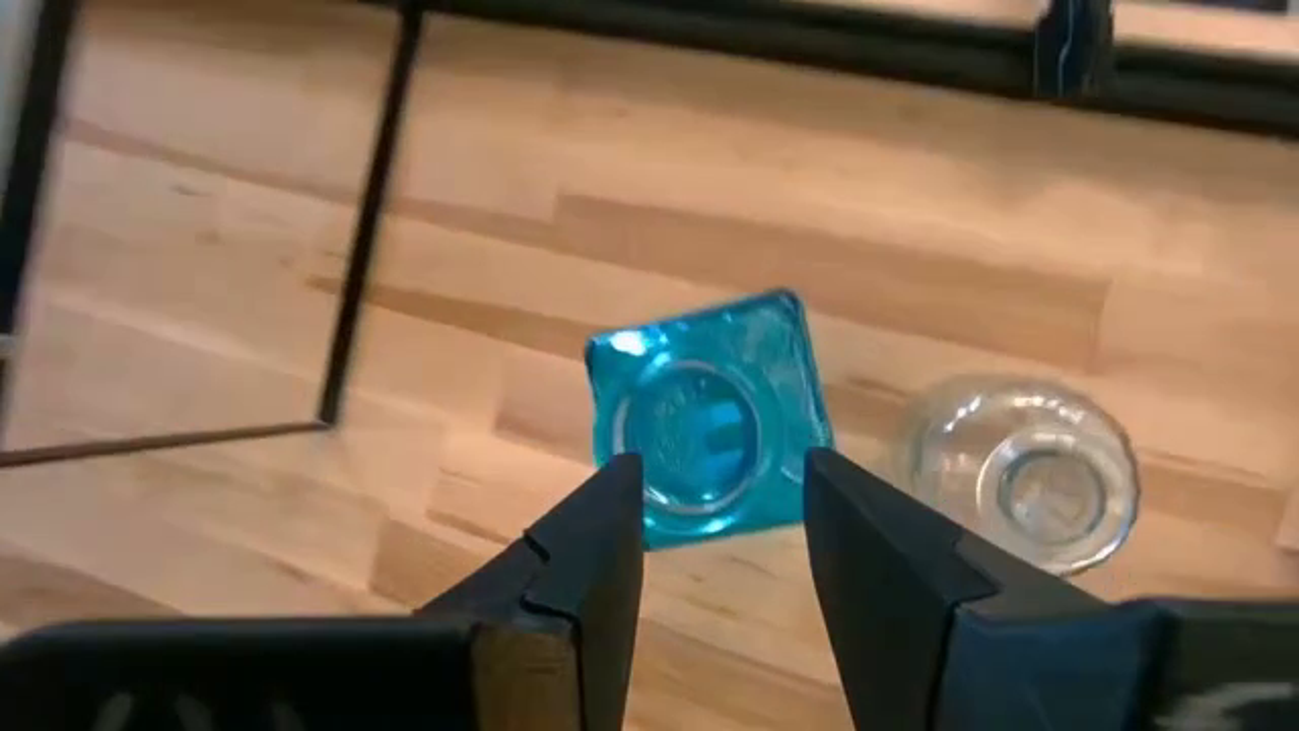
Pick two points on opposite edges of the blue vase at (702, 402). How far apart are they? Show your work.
Actual span ≈ 5.8 cm
Opposite edges: (683, 316), (733, 532)
Apparent span = √((733 − 683)² + (532 − 316)²) = 222 px
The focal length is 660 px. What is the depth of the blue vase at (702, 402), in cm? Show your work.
Distance = focal length × actual span ÷ apparent span = 660 × 5.8 ÷ 222 = 17.2 cm
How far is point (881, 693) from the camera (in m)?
0.076
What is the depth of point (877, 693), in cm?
7.7
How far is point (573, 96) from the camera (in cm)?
29.4
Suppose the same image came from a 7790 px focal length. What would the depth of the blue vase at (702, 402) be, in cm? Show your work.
Distance = focal length × actual span ÷ apparent span = 7790 × 5.8 ÷ 222 = 203.5 cm
